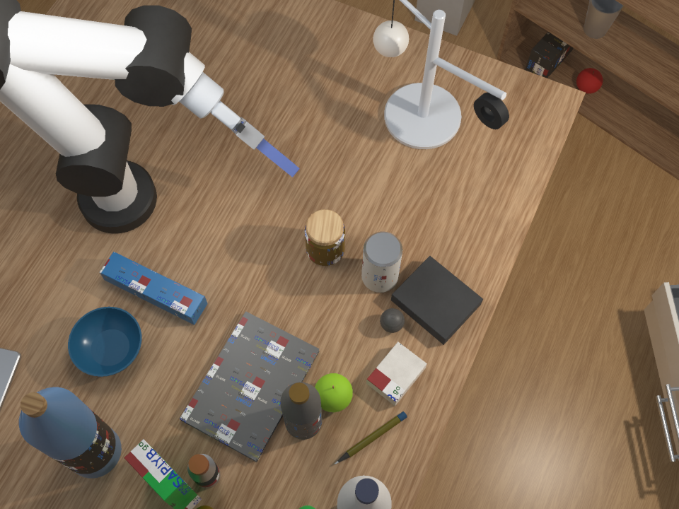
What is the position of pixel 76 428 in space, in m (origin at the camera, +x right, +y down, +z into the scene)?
(-0.364, 0.242, 1.151)

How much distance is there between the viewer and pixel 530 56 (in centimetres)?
239.5

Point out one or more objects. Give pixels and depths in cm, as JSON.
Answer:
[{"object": "bottle", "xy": [68, 432], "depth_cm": 114.2}]

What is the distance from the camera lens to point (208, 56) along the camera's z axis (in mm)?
1708

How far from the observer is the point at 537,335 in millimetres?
2124

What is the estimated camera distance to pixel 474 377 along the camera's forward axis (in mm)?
2076

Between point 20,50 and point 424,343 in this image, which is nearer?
point 20,50

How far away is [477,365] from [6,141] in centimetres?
121.0

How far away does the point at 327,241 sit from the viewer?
1424 millimetres

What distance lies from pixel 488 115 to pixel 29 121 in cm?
75.3

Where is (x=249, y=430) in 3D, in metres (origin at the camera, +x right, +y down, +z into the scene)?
(-0.149, 0.292, 1.373)

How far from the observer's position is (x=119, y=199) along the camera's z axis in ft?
4.876

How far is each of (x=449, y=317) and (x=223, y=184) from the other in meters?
0.498

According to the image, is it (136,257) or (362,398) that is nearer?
(362,398)

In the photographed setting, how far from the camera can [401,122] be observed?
1.625m

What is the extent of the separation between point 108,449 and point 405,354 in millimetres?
506

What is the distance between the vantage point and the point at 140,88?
1.308 meters

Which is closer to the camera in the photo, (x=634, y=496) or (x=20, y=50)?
(x=20, y=50)
